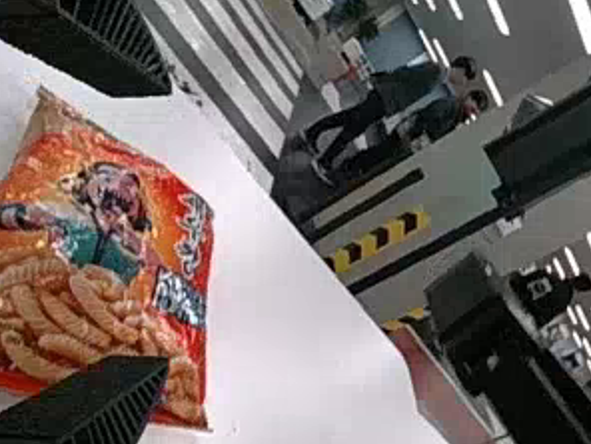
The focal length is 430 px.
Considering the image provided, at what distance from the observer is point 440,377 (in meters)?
4.16

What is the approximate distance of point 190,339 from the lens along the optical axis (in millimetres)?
299

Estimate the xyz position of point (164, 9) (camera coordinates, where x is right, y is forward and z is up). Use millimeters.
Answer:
(-822, 2832, 1352)

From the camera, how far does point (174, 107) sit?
56.8 centimetres

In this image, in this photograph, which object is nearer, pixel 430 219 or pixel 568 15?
pixel 430 219

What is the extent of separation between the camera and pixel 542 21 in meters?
4.46

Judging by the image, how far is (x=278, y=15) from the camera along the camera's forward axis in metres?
6.72

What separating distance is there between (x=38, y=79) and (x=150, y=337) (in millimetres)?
262

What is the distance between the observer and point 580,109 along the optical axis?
57.33 inches

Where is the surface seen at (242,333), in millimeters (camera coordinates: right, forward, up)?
(-52, 443, -112)

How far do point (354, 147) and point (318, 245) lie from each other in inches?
162.86

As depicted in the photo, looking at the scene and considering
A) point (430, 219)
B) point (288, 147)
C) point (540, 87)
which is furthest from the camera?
point (288, 147)

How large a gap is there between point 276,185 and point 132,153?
2.63 meters

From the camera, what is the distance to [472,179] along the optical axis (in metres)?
2.37

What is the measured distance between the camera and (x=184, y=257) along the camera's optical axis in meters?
0.33

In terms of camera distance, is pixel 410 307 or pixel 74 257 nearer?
pixel 74 257

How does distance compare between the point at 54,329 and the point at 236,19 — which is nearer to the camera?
the point at 54,329

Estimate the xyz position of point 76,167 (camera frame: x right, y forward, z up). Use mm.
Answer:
(-145, 304, 37)

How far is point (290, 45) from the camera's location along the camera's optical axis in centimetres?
634.6

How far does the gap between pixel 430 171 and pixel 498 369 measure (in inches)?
99.79

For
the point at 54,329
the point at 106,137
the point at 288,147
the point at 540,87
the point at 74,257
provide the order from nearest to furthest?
the point at 54,329 → the point at 74,257 → the point at 106,137 → the point at 540,87 → the point at 288,147

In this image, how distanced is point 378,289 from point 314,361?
2.23m

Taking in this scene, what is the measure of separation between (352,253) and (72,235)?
7.779 feet
